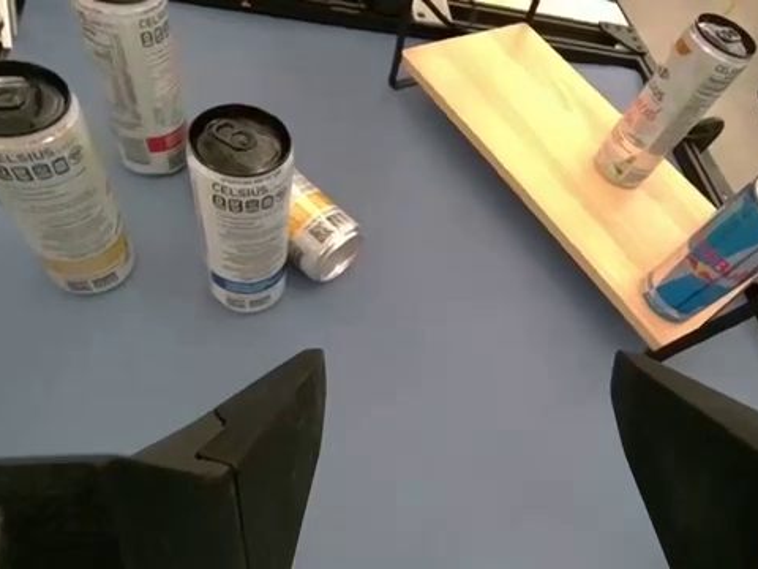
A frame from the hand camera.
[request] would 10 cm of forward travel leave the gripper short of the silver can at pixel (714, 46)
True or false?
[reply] True
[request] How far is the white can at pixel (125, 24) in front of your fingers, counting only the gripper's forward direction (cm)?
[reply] Approx. 25.8 cm
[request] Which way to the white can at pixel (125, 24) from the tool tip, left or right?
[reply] Left
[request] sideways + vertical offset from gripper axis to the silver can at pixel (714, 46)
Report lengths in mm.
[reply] Right 206 mm and up 91 mm
